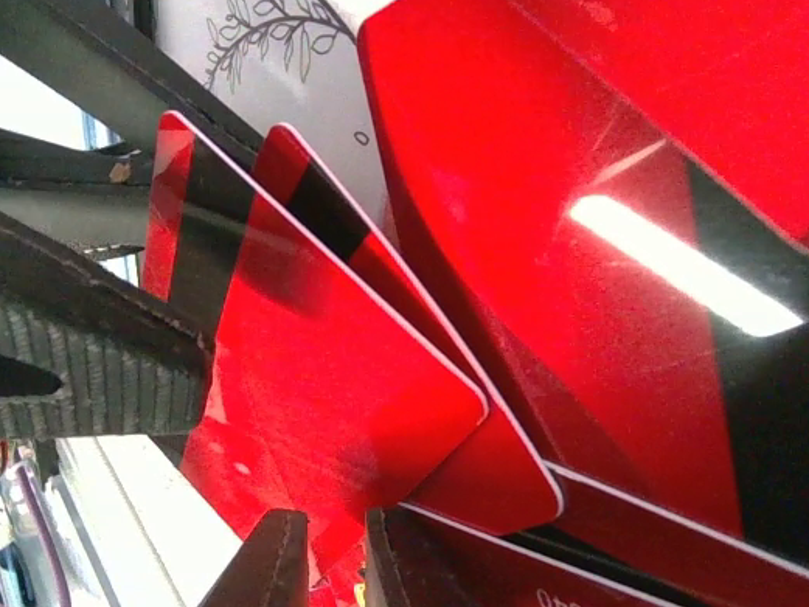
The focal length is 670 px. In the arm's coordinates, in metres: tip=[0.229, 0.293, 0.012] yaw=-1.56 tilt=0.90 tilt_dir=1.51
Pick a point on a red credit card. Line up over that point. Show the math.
Red credit card: pixel (343, 407)
Spot straight below the gripper: (363, 534)
Error right in the image ≈ -0.002 m
Error up in the image ≈ 0.021 m
Image right, in the arm's axes = (cos(yaw), sin(yaw)) = (cos(-1.56), sin(-1.56)) = (0.011, -1.000)
Image up, in the arm's axes = (-sin(yaw), cos(yaw)) = (1.000, 0.011)
Move = error right × image right + error up × image up = -0.002 × (0.011, -1.000) + 0.021 × (1.000, 0.011) = (0.021, 0.002) m
New position = tip + move = (0.229, 0.293) + (0.021, 0.002) = (0.250, 0.295) m
Distance to move = √(0.021² + 0.002²) = 0.021 m
Lined up before the move (within 0.02 m)? 0.021 ≥ 0.02, so no
